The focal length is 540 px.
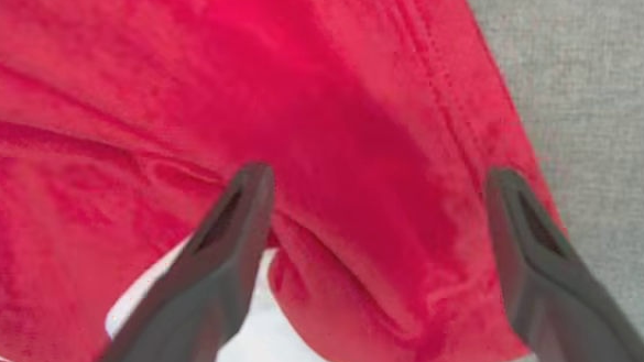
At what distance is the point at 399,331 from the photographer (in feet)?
0.52

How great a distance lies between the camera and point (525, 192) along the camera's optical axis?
3.67 inches

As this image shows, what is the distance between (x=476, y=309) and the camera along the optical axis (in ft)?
0.51

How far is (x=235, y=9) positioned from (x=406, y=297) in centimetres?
9.3

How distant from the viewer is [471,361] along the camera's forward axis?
0.16 meters

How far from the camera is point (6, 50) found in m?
0.15

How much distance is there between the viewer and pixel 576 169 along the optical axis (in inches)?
6.06

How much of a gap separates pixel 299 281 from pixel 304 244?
11mm

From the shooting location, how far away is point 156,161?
0.16m

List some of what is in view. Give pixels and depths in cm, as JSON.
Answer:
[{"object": "red hem", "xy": [438, 55], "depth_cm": 13.4}]

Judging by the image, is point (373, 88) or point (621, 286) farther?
point (621, 286)

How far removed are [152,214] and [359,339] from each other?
7.0 centimetres

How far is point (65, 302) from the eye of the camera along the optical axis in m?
0.18

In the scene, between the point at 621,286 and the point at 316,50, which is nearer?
the point at 316,50

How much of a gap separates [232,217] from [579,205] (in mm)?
113

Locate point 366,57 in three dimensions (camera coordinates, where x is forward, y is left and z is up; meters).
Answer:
(0.137, -0.012, 0.032)

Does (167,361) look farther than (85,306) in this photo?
No

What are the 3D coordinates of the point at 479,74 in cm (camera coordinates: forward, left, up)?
(13.7, -4.1, 2.8)
